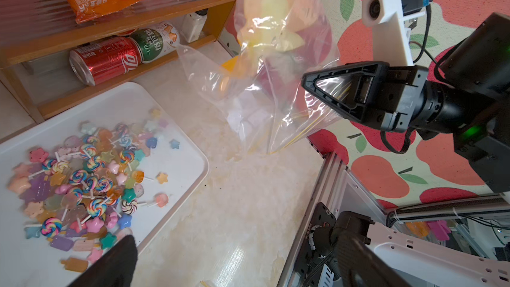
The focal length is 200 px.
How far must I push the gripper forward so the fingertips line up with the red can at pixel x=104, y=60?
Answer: 0.326 meters
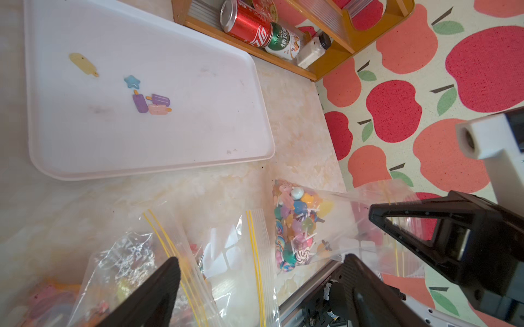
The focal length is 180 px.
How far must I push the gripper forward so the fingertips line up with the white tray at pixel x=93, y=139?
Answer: 0.166 meters
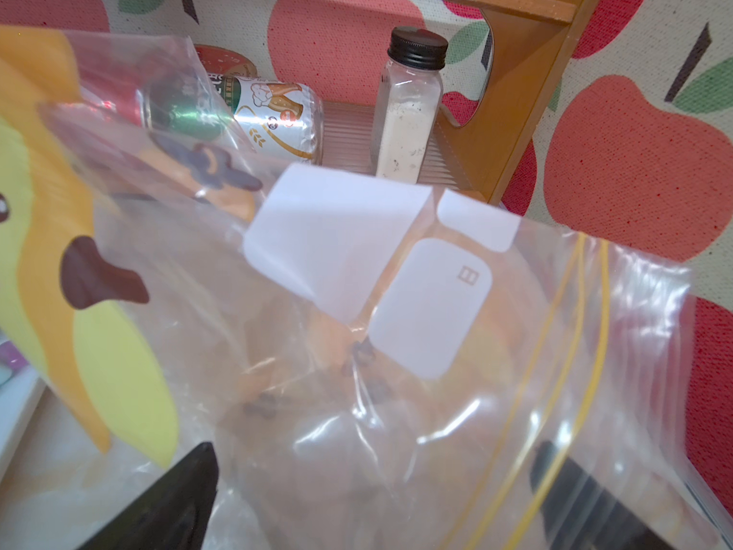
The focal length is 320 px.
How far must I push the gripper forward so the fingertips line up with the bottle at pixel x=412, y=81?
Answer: 0.208 meters
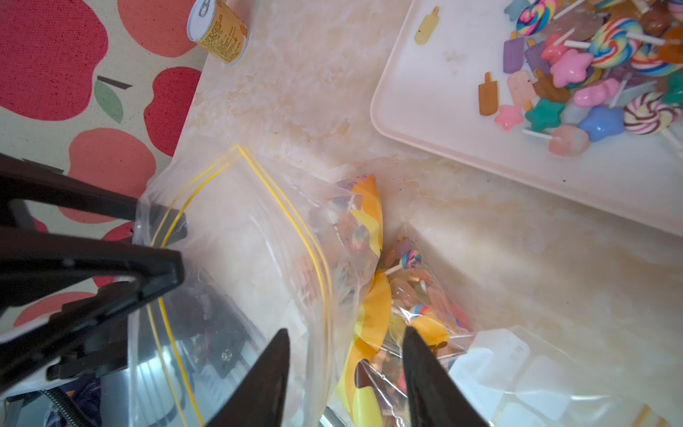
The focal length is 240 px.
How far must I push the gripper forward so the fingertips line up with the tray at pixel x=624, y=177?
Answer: 0.101 meters
